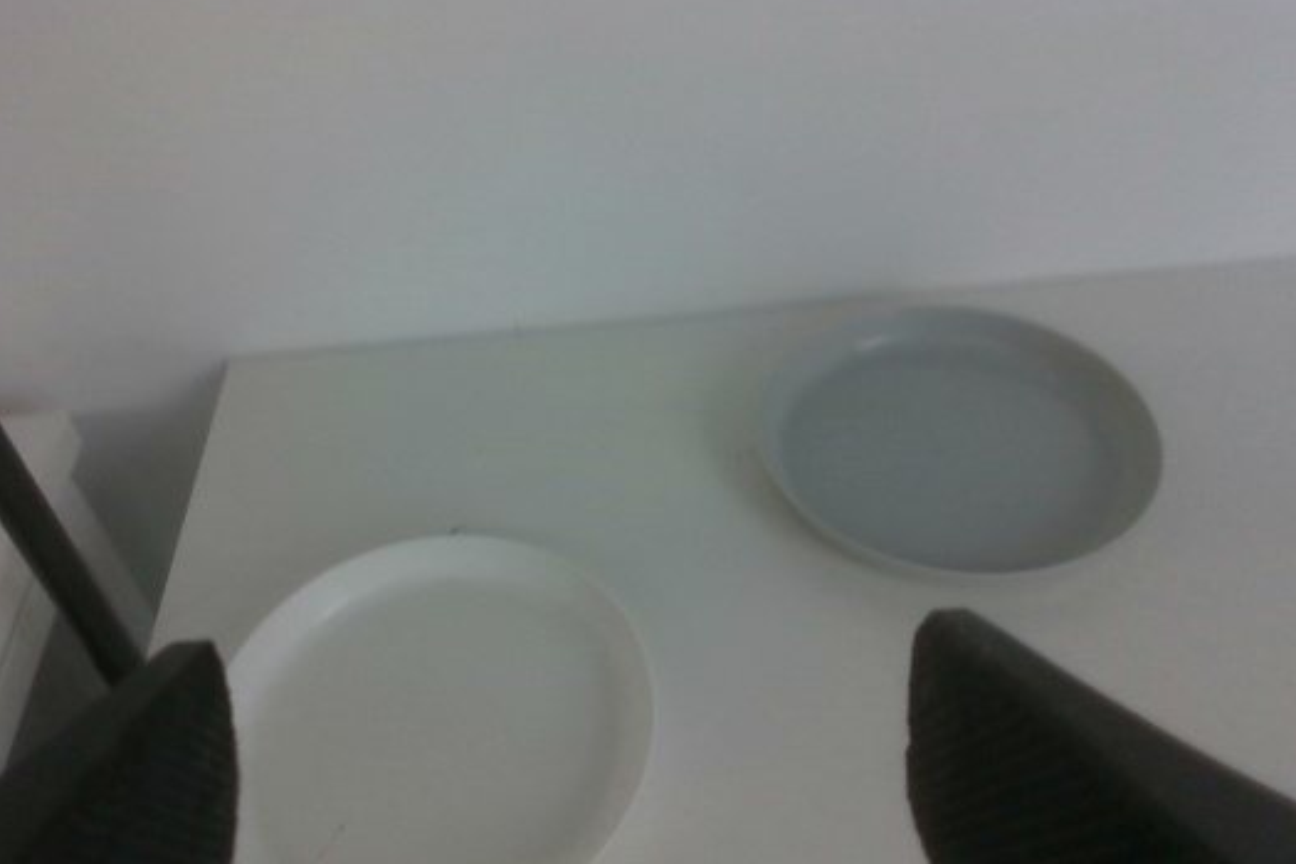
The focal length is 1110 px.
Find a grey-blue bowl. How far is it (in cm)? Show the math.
Location: (961, 440)
Edges: (759, 440), (1158, 440)
Size in pixels = 1158 - 759 = 399 px
True size: about 18.9 cm
Distance = focal length * true size / size in pixels = 1110 * 18.9 / 399 = 52.6 cm
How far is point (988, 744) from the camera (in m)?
0.099
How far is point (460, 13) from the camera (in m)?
0.535
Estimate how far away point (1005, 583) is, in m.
0.495
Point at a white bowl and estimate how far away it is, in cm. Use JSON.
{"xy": [435, 702], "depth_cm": 48.4}
